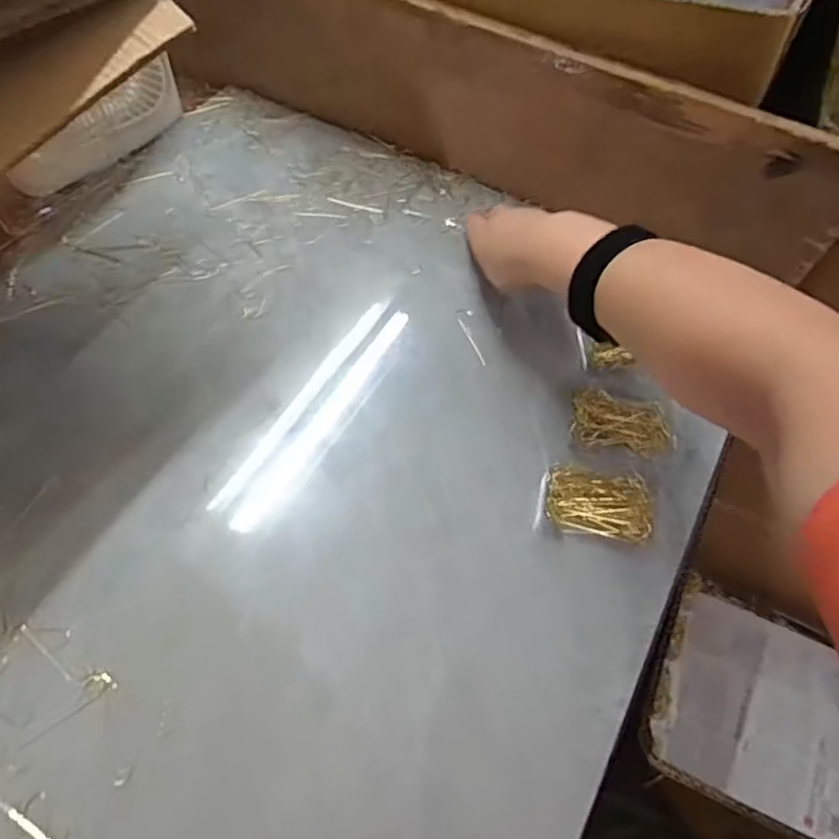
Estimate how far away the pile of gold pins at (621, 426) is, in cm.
47.5
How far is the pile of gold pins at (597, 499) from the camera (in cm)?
44.0
